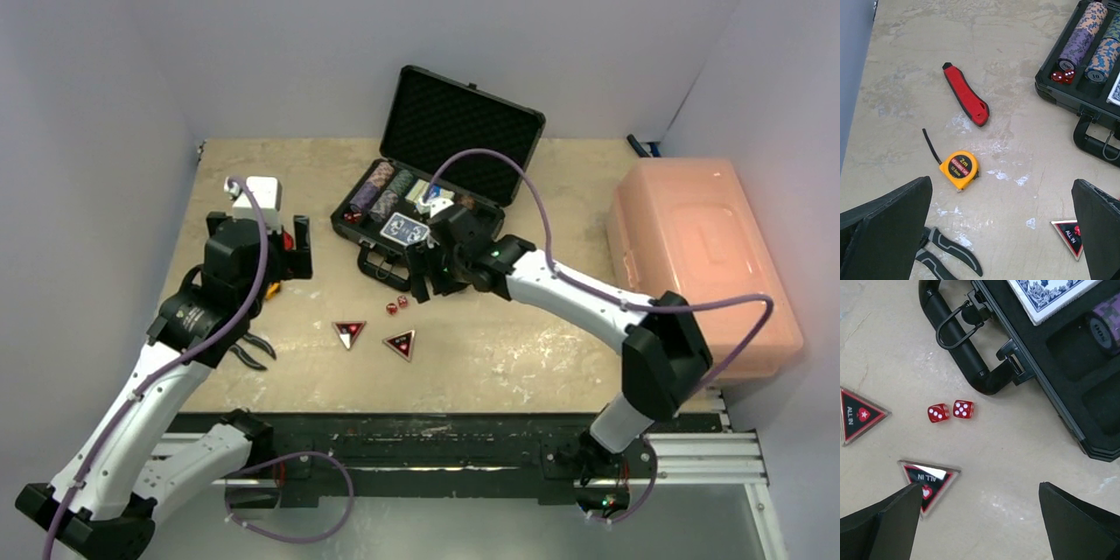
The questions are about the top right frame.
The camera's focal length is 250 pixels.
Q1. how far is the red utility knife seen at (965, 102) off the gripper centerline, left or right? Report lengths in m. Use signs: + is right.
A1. -0.080

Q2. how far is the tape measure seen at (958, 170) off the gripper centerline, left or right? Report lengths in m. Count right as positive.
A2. -0.084

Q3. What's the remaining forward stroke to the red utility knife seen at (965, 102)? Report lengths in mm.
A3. 275

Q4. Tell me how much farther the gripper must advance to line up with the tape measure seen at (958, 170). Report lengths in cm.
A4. 16.1

